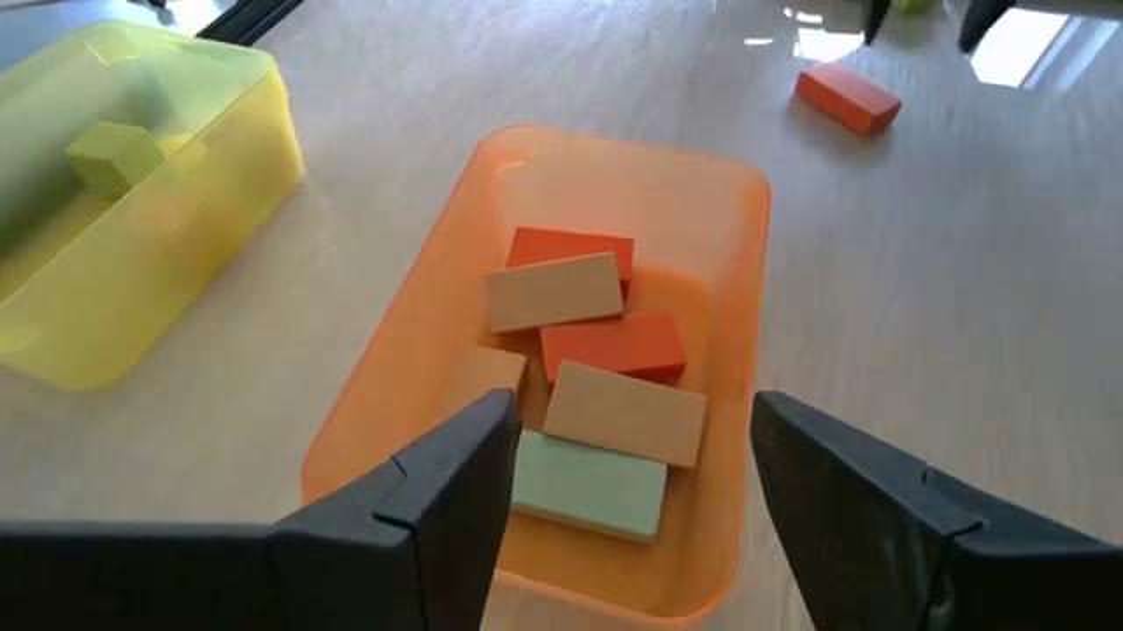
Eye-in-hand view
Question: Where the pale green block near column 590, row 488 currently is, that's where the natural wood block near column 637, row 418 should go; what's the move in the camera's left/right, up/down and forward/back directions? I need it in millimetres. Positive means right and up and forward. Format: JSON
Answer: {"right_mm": -19, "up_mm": -24, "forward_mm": -13}

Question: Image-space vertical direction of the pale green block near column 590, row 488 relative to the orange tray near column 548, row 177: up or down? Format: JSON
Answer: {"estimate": "down"}

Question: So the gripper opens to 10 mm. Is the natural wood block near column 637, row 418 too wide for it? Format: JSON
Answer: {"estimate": true}

